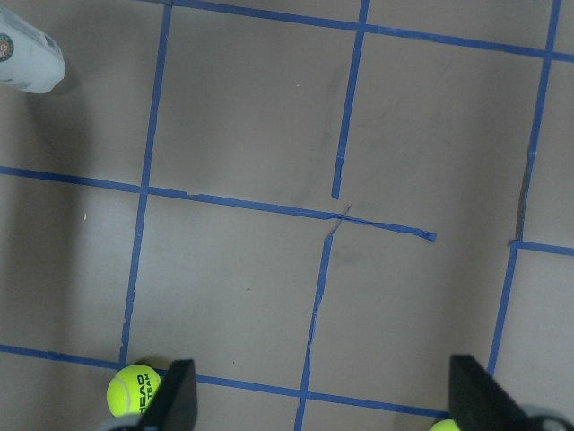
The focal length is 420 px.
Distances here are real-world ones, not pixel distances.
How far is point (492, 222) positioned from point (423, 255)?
0.10m

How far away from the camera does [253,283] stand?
54.2 cm

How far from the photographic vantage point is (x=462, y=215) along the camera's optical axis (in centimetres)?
53.1

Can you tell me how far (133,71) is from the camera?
0.53m

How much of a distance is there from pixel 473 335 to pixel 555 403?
5.70 inches

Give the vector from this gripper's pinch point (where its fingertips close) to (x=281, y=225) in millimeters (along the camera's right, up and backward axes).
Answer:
(-21, 47, -375)

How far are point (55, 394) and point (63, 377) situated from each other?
2.7 centimetres

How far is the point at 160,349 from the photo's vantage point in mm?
550

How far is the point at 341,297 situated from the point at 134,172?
0.31m

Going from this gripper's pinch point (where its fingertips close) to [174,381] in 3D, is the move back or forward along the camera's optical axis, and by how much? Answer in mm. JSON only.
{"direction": "back", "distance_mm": 32}

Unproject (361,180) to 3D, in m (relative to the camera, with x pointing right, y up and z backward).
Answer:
(0.094, 0.046, -0.530)

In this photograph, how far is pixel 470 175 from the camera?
0.53 meters

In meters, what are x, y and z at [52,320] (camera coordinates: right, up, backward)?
(-0.312, -0.136, -0.549)

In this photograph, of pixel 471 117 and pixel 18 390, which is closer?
pixel 471 117

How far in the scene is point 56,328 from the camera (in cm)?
55.0

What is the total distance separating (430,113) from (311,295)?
276 mm

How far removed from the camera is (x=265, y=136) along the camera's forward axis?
0.53 meters

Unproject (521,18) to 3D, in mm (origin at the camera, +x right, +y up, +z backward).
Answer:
(289, 246, -513)

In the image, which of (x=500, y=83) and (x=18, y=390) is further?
(x=18, y=390)

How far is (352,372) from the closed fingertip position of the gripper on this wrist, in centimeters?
42.1

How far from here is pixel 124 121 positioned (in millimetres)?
529

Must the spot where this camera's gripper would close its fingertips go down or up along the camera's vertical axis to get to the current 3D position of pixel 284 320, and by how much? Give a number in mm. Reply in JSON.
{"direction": "down", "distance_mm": 77}

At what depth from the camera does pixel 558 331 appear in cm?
54.0

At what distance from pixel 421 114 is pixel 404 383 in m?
0.35
